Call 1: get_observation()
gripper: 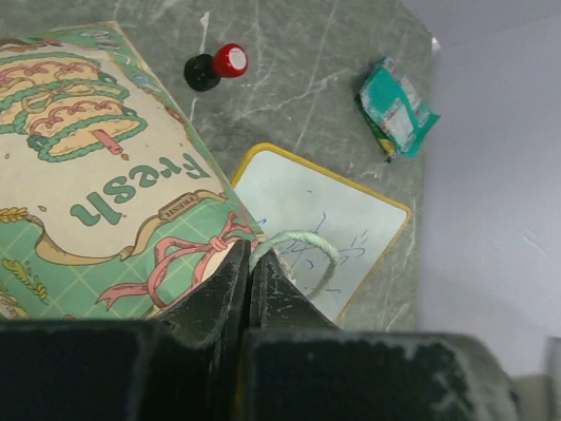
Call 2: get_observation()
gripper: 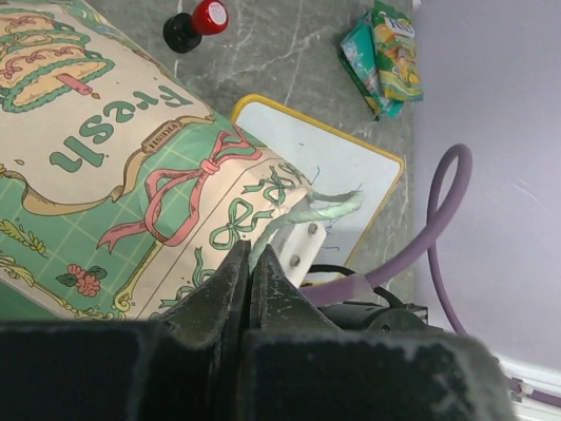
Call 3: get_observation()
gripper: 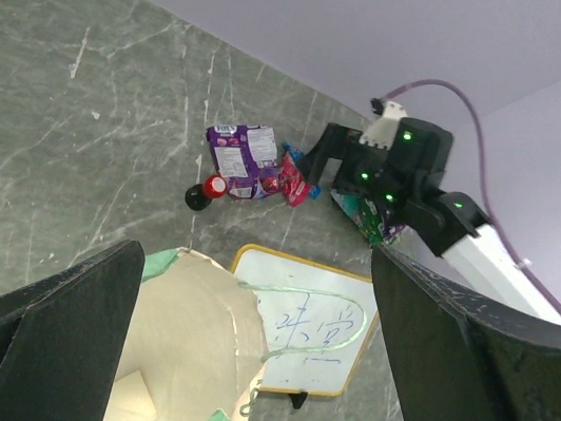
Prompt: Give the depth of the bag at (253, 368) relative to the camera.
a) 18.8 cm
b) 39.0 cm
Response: b

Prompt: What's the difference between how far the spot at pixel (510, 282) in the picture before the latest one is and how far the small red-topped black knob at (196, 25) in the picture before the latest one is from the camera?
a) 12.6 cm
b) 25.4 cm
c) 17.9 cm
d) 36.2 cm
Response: d

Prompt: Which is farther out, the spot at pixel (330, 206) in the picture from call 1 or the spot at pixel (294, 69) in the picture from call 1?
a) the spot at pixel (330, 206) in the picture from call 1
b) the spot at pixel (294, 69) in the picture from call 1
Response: b

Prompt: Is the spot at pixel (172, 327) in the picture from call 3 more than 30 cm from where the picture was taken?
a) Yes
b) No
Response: a

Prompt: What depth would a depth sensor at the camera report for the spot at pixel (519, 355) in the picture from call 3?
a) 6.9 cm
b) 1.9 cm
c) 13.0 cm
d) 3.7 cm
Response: a

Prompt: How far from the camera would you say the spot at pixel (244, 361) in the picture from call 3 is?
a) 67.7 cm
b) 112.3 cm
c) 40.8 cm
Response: c

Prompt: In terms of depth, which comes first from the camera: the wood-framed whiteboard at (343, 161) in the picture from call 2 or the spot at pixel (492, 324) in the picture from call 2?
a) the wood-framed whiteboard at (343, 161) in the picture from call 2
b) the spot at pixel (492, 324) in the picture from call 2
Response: a

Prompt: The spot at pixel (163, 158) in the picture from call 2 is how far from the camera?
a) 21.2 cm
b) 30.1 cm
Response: a

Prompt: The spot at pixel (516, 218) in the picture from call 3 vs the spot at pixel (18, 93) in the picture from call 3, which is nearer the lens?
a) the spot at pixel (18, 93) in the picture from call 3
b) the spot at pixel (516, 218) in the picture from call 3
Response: a

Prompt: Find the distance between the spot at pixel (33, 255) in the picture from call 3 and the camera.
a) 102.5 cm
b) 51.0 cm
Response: b

